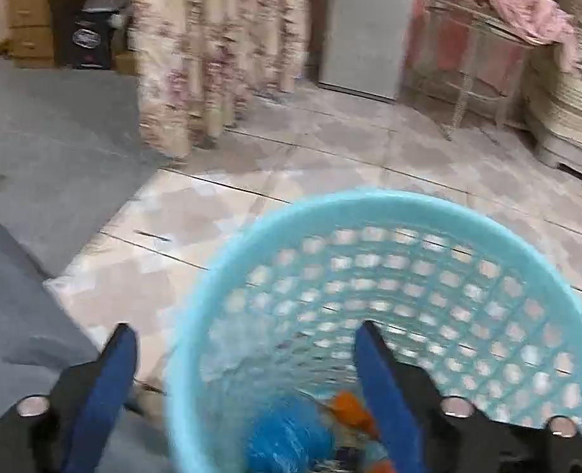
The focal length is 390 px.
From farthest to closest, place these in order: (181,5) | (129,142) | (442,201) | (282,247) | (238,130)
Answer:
(238,130) > (129,142) > (181,5) > (442,201) > (282,247)

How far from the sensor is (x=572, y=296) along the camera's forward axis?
0.205 metres

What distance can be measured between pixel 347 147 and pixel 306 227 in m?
1.110

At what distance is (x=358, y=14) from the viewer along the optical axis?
1.420 metres

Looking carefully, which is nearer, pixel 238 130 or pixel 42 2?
pixel 238 130

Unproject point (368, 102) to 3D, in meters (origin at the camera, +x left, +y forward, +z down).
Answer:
(-0.348, 1.627, -0.578)

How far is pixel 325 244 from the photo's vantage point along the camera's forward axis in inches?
10.43

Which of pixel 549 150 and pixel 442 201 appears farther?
pixel 549 150

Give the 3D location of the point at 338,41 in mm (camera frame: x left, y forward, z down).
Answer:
(-221, 1521, -819)

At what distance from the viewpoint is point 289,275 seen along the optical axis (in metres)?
0.260

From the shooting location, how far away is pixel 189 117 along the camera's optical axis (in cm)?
102.0

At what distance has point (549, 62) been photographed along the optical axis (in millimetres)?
1284

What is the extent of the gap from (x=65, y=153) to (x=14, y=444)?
131.7cm

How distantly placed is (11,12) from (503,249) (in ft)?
8.064

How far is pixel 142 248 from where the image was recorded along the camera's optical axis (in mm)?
869

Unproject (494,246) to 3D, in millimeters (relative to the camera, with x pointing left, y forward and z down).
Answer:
(-143, 249, 7)

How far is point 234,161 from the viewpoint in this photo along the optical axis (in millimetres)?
1163

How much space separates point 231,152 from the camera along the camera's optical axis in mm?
1202

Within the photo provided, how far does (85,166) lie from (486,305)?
1.162 meters

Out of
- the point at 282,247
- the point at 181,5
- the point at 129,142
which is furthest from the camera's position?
the point at 129,142

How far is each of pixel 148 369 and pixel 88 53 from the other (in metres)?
1.736

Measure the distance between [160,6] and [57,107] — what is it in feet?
3.013

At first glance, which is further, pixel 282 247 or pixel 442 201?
pixel 442 201
